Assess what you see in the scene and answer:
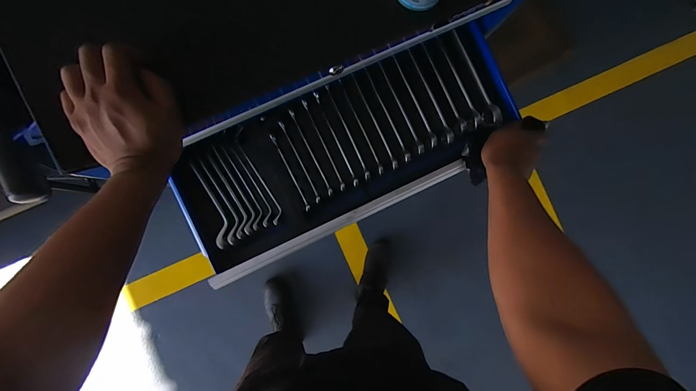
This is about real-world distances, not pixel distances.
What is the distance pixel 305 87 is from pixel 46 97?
277 mm

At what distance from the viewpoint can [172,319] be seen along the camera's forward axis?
1216 millimetres

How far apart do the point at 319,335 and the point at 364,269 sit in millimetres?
303

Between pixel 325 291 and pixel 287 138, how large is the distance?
2.812 ft

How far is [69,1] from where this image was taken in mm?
347

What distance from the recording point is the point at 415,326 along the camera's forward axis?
1.186 m

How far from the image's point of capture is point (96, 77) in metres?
0.298

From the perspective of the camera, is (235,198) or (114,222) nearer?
(114,222)

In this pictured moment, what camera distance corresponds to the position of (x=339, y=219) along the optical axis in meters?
0.484

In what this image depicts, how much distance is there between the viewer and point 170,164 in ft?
1.112

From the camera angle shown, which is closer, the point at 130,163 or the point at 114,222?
the point at 114,222

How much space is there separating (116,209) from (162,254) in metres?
1.101

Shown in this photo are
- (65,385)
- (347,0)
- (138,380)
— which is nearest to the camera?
(65,385)

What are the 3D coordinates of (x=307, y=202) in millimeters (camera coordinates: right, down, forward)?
(-69, 11, 518)

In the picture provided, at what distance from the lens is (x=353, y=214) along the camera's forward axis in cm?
48.9

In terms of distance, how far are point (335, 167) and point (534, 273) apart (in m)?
0.327

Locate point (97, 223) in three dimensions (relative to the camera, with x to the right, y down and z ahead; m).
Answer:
(-0.226, 0.026, 0.276)

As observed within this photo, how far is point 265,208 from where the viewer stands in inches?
20.12

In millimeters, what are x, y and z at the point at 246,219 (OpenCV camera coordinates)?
(-168, 40, 505)

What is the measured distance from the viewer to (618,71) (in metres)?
1.334

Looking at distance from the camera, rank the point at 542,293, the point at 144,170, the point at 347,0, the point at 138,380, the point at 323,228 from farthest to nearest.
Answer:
the point at 138,380 → the point at 323,228 → the point at 347,0 → the point at 144,170 → the point at 542,293

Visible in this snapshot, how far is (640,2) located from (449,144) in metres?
1.753

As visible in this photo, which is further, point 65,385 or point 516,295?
point 516,295
